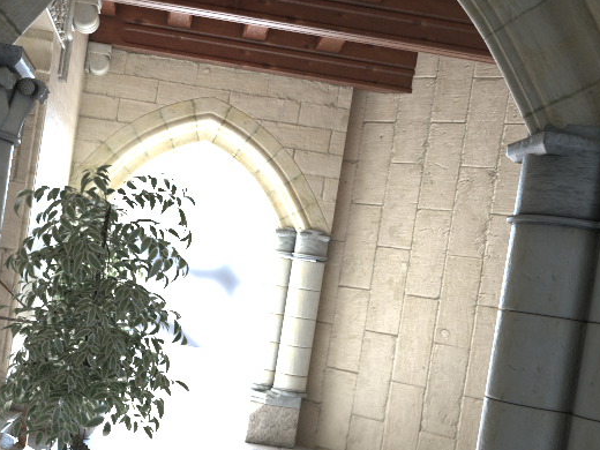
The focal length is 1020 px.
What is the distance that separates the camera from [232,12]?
260 inches

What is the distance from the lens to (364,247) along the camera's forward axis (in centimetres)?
833

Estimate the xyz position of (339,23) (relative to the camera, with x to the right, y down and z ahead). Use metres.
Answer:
(0.25, -1.28, 6.71)

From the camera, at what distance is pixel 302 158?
27.2 ft

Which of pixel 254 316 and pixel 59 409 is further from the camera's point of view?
pixel 254 316

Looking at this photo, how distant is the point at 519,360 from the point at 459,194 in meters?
5.34

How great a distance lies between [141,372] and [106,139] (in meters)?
4.62

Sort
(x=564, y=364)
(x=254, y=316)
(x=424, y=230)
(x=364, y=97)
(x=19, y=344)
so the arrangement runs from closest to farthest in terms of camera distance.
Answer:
(x=564, y=364) < (x=19, y=344) < (x=424, y=230) < (x=364, y=97) < (x=254, y=316)

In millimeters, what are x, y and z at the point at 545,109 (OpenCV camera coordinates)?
(611, -287, 2666)

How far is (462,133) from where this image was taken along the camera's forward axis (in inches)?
313

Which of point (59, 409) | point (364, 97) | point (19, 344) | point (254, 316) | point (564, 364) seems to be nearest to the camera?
point (564, 364)

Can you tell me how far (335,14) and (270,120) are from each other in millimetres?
1688

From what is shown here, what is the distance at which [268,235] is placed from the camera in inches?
397

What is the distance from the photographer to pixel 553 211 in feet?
8.61

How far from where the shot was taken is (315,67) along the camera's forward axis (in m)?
8.19

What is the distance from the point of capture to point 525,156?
2.74 m

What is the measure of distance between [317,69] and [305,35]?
285 millimetres

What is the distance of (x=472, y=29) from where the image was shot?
6.82 metres

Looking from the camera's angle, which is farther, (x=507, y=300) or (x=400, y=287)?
(x=400, y=287)

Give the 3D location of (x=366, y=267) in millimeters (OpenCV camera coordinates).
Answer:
(529, 342, 8288)

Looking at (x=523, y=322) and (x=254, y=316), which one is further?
(x=254, y=316)

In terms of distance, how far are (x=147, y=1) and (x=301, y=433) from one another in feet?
12.4

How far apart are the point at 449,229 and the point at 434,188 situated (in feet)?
1.15
